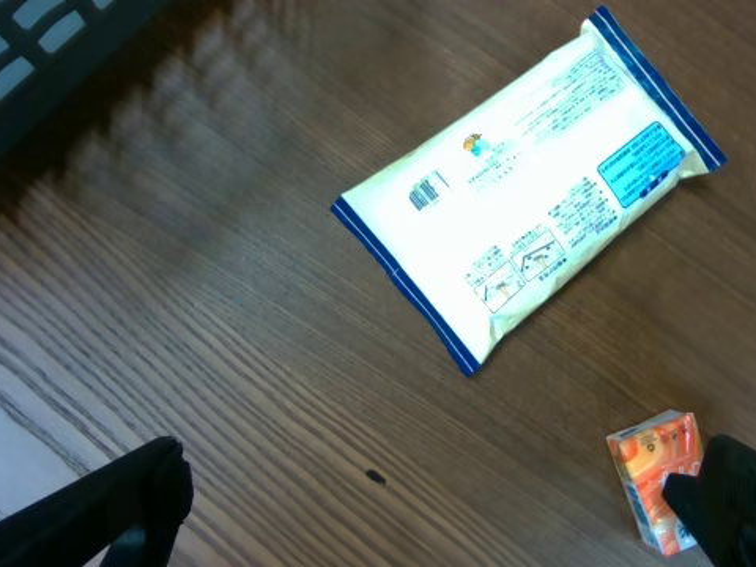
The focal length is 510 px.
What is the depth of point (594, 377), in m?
0.342
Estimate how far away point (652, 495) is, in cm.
31.1
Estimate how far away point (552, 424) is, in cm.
33.3
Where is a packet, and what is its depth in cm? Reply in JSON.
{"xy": [487, 214], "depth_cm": 32.6}
